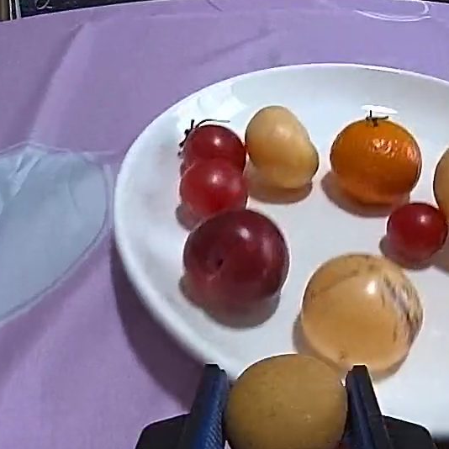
Operator: In this picture, how far from the camera is the red tomato at x=417, y=228?
Robot: 22.9 centimetres.
Operator: Jaw opening for the red tomato at x=417, y=228?
Robot: 2.9 centimetres.
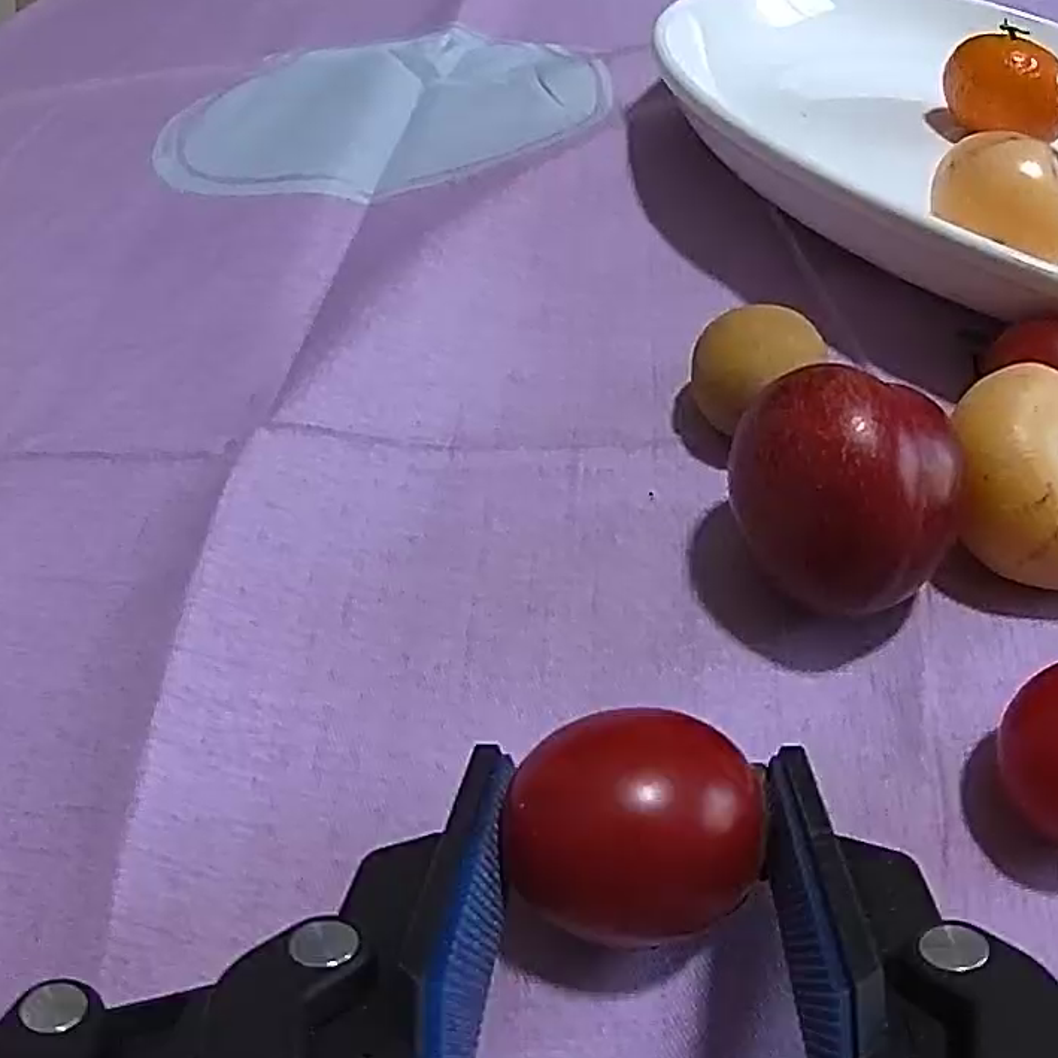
Operator: In this picture, how far from the camera is the white plate at x=806, y=78?
Robot: 30.7 centimetres.
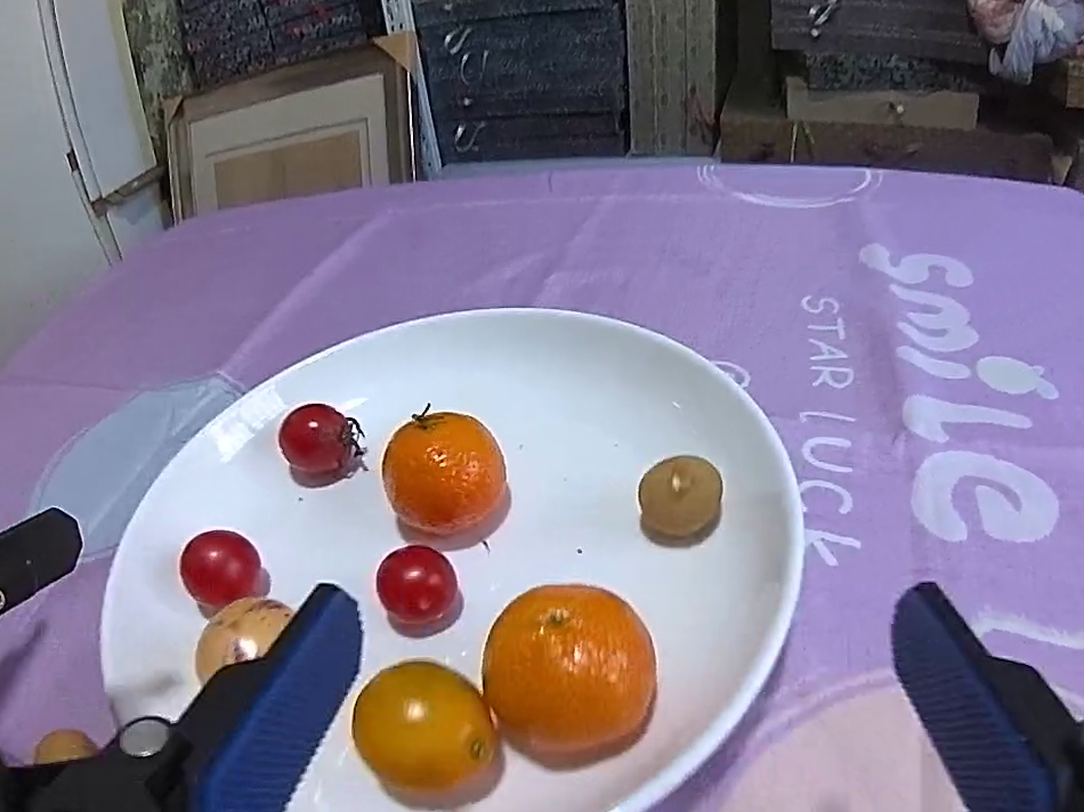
Operator: In this picture, how far from the camera is the small round brown fruit at x=245, y=627?
Robot: 18.4 centimetres.
